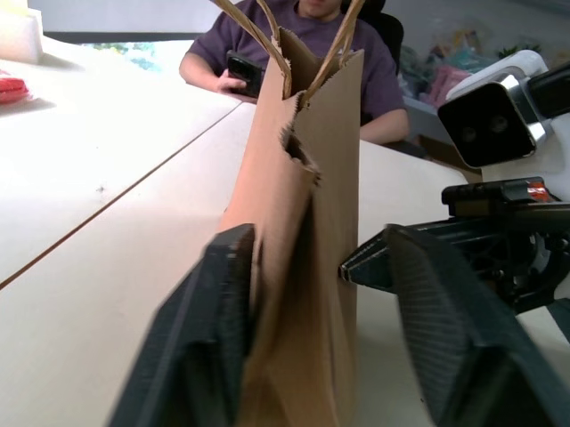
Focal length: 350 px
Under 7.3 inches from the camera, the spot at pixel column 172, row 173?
no
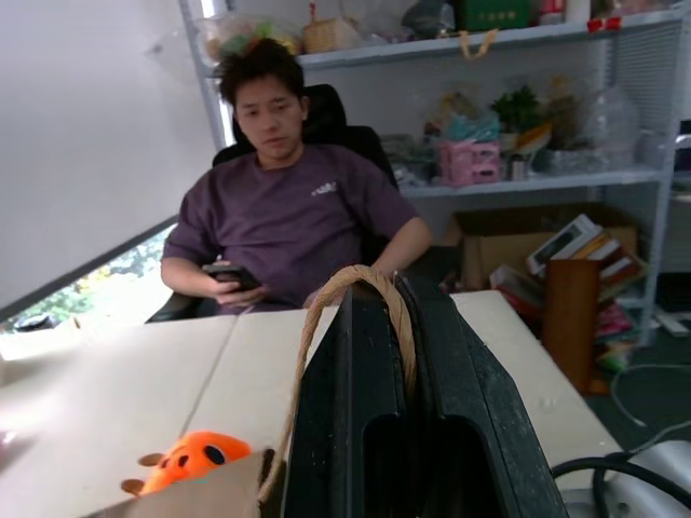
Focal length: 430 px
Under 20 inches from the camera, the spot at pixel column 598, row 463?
yes
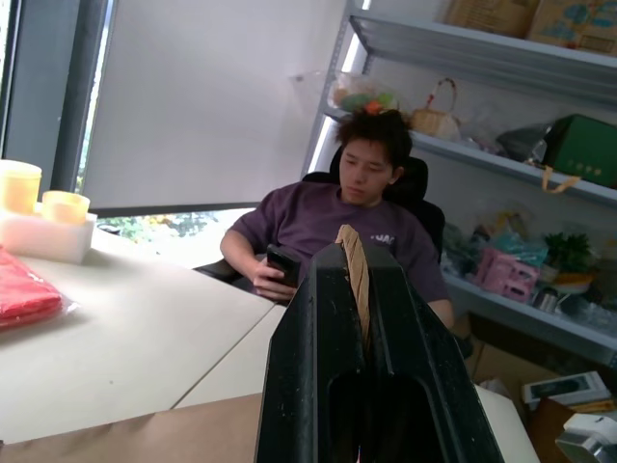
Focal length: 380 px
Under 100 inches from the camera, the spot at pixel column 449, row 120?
yes
